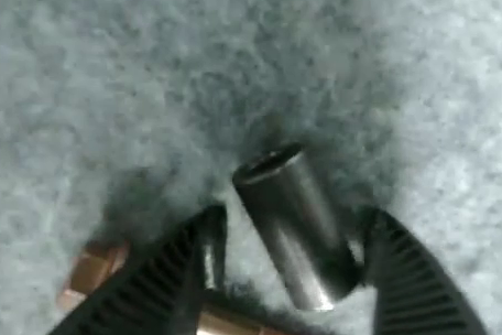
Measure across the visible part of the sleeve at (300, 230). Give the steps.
Physical size ≈ 1.9 cm
Edge pixels: (267, 247), (338, 212)
Size in the image = √((338 − 267)² + (247 − 212)²) = 79 px
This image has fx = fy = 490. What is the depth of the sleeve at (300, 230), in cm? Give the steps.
Depth = focal length × physical size ÷ size in the image = 490 × 1.9 ÷ 79 = 11.8 cm
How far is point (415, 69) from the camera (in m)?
0.124
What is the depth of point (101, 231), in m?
0.130
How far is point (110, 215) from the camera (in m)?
0.129
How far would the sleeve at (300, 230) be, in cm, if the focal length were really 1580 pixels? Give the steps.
Depth = focal length × physical size ÷ size in the image = 1580 × 1.9 ÷ 79 = 38.0 cm
